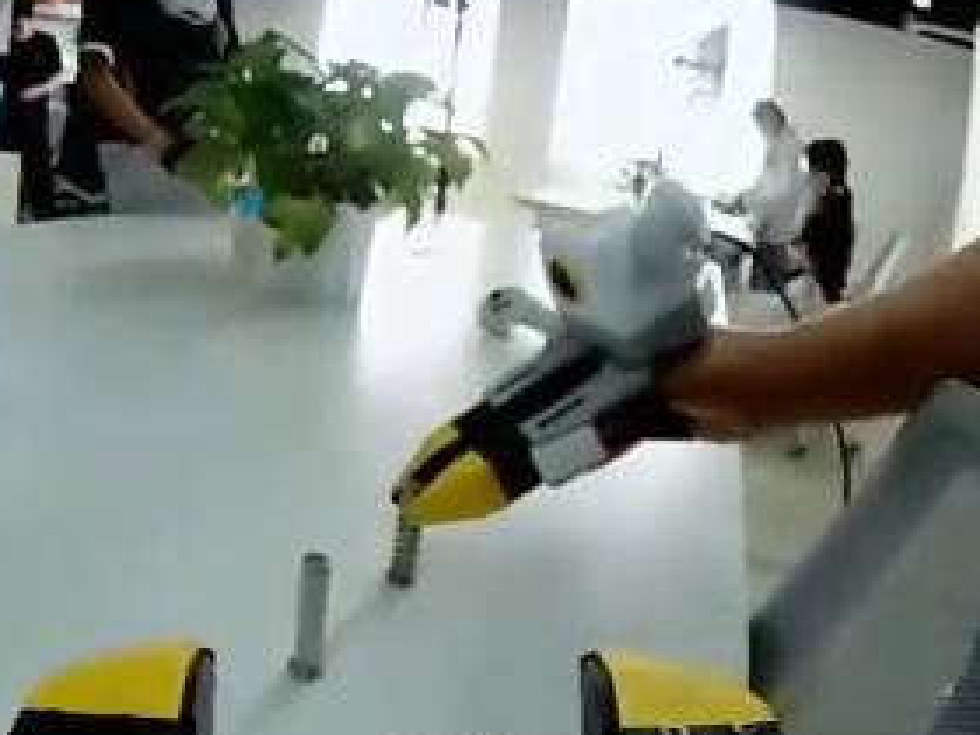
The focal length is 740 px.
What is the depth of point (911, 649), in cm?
23.9
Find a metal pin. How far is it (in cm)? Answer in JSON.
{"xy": [309, 642], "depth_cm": 28.1}
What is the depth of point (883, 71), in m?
4.544
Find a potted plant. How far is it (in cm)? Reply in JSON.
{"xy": [309, 145], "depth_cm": 83.9}
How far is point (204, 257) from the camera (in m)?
1.158
